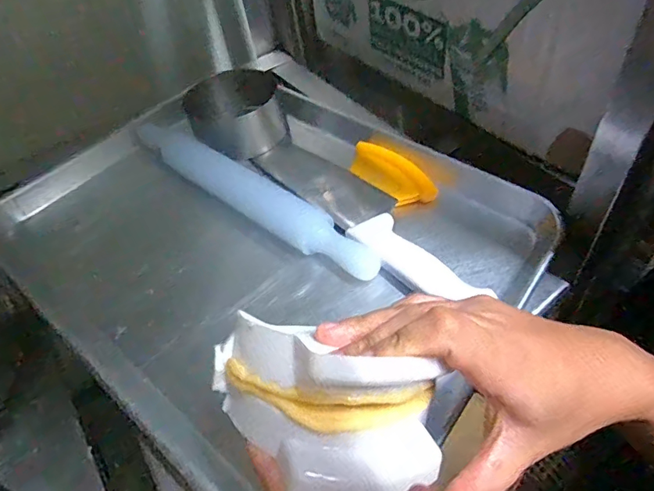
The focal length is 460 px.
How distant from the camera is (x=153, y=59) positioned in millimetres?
622

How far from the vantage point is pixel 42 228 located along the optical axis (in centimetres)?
46.3

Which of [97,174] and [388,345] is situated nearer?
[388,345]

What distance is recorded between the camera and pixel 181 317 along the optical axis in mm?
399

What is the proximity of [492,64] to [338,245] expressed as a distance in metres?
0.239

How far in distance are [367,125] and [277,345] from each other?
1.139 feet

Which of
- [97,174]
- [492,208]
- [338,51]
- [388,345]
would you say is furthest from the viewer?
[338,51]

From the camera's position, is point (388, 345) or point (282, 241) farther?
point (282, 241)

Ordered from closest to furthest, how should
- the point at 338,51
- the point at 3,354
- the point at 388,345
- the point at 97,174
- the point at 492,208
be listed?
the point at 388,345 < the point at 3,354 < the point at 492,208 < the point at 97,174 < the point at 338,51

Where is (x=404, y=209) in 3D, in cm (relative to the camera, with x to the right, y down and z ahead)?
(7.5, -3.4, 43.0)

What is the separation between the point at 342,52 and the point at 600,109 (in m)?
0.381

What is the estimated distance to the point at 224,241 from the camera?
0.449 metres

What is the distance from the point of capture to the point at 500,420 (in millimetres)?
203

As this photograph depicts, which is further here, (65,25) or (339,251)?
(65,25)

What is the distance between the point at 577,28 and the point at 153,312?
0.409 meters

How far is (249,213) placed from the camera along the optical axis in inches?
17.16

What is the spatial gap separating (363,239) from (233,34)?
0.436 m

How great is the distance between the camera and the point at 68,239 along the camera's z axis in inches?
18.34

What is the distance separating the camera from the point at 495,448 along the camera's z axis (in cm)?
20.2

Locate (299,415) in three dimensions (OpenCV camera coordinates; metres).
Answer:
(-0.010, 0.068, 0.198)

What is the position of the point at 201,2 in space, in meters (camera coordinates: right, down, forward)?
(-0.169, -0.331, 0.618)

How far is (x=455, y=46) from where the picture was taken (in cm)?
46.0

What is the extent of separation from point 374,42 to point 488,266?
0.334 meters
